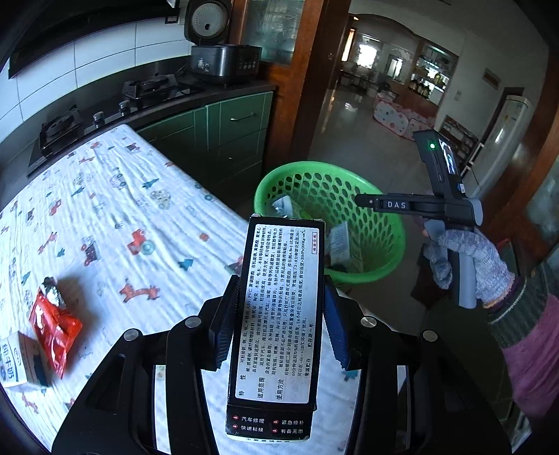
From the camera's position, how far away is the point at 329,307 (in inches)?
3.69

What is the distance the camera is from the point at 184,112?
634mm

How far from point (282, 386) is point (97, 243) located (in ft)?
0.94

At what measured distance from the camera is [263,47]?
879 mm

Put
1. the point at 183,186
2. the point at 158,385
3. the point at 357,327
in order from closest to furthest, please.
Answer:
the point at 357,327 → the point at 158,385 → the point at 183,186

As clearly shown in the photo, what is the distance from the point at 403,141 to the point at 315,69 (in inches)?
112.41

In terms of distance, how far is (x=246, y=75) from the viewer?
77.4cm

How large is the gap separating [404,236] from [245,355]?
34.7 cm

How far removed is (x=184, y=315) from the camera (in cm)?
18.6

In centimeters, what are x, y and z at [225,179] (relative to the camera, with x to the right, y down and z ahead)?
(-28.2, -23.5, 105.8)

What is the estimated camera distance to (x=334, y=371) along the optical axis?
17.2 cm

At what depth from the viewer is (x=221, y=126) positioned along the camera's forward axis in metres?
0.81

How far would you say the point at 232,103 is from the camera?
77.0 centimetres

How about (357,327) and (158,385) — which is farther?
(158,385)

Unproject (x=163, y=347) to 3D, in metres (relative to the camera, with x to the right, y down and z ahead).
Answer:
(-0.045, 0.047, 0.065)

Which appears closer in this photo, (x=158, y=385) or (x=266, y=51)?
(x=158, y=385)

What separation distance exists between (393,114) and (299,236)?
3.89 metres

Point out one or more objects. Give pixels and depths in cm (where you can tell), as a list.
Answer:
- rice cooker (224, 60): 65.9 cm
- red wrapper (52, 326)
- green perforated basket (381, 252): 37.3 cm
- white patterned cloth (122, 210): 25.2 cm
- gas hob (147, 88): 61.2 cm
- small milk carton (17, 364)
